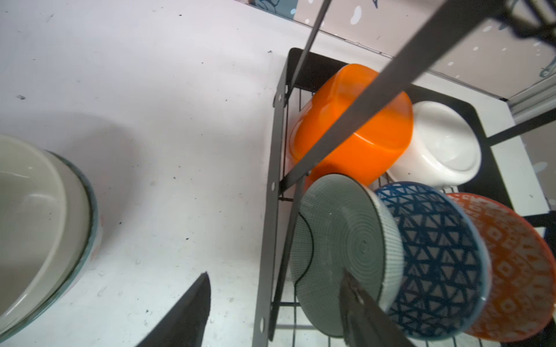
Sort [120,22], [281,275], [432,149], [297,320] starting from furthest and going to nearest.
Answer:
[120,22] → [432,149] → [297,320] → [281,275]

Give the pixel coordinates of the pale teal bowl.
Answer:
(336, 240)

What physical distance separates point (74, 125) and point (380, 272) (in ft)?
1.001

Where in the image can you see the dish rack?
[274, 168]

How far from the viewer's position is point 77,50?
23.2 cm

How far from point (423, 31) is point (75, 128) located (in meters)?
0.291

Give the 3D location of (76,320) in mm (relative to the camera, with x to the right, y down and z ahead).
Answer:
(-159, 112, 155)

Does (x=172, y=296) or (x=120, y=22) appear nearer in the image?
(x=172, y=296)

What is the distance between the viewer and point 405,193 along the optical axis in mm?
187

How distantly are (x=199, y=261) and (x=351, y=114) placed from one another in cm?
18.5

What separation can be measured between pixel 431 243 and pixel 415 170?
7.6 cm

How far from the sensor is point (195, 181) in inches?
8.41

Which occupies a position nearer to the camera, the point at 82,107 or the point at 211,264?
the point at 211,264

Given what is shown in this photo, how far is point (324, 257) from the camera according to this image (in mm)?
182

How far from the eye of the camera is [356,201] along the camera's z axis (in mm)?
149

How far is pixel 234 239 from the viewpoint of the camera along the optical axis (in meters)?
0.204

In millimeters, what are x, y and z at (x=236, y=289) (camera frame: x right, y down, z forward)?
(-39, 108, 189)

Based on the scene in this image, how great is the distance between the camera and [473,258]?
0.138 meters

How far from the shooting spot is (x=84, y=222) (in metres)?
0.125
